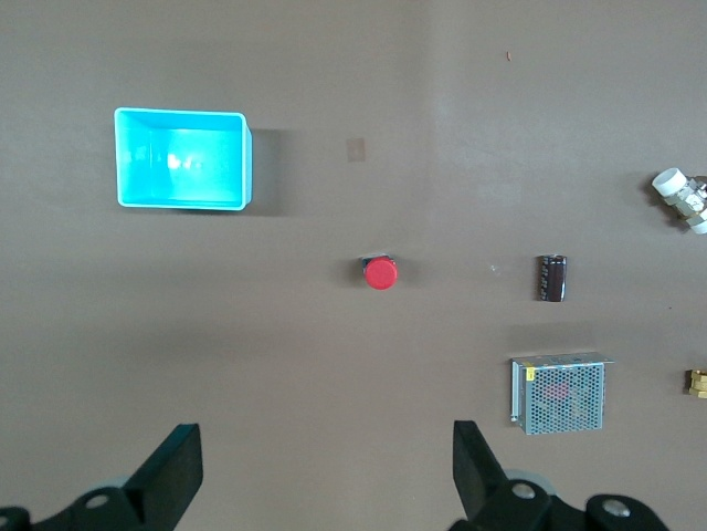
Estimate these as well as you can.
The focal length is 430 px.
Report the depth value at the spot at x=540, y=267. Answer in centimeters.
In this image, the depth of the spot at x=540, y=267 is roughly 59.3 centimeters.

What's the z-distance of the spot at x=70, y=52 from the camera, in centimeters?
Relative to the camera, the spot at x=70, y=52 sits at a depth of 52.5 centimeters.

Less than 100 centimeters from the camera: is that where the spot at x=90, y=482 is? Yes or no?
yes

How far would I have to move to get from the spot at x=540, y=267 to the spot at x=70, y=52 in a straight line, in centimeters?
In the real scene, the spot at x=540, y=267 and the spot at x=70, y=52 are separated by 66.8 centimeters, point to point.

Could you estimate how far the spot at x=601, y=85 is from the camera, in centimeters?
The z-distance from the camera to the spot at x=601, y=85 is 56.0 centimeters.

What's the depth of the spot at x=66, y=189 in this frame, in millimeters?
The z-distance from the camera to the spot at x=66, y=189 is 547 millimeters.

